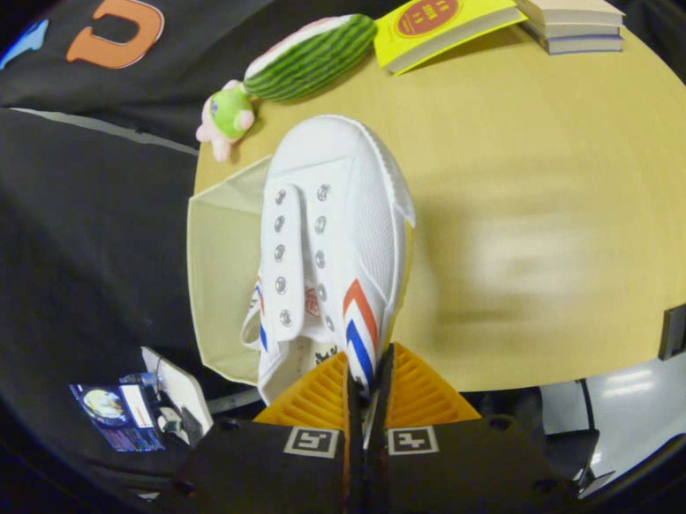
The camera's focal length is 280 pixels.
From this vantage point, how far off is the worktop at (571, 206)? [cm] 15.9 centimeters
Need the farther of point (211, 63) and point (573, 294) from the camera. Point (211, 63)
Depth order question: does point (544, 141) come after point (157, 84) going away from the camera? No
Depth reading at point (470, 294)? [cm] 20.1 centimeters
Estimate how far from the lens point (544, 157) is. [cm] 16.9 centimeters
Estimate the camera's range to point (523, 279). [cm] 18.0 centimeters
